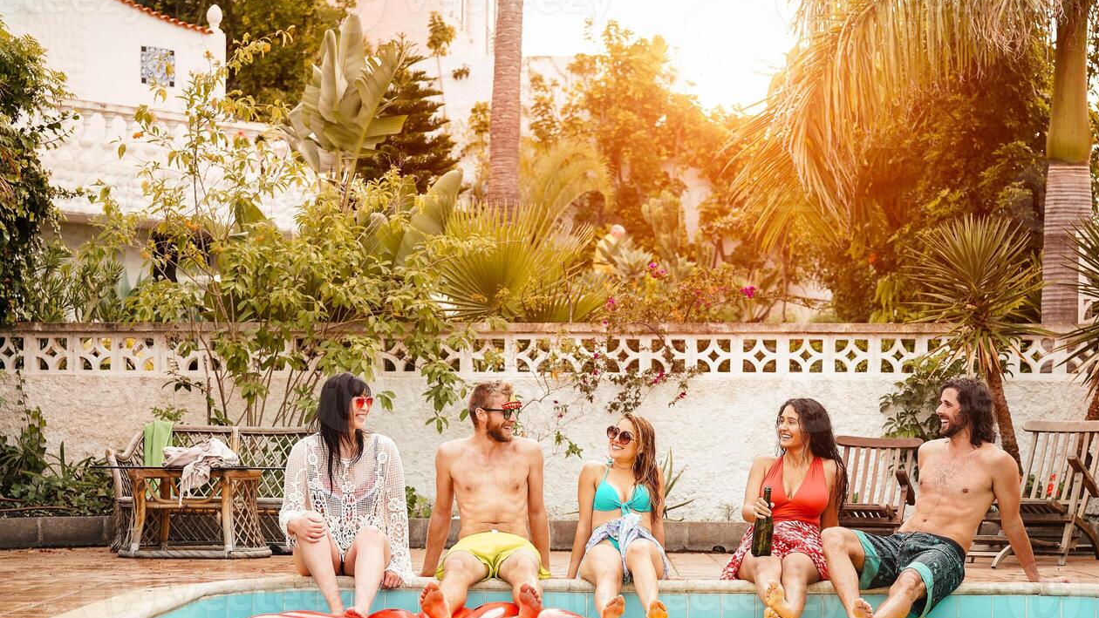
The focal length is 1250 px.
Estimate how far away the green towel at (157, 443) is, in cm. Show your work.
Edges: (158, 419), (155, 466)
Real size ≈ 35.7 cm
Apparent size = √((158 − 155)² + (466 − 419)²) = 47 px
Depth = focal length × real size / apparent size = 1250 × 35.7 / 47 = 949.5 cm
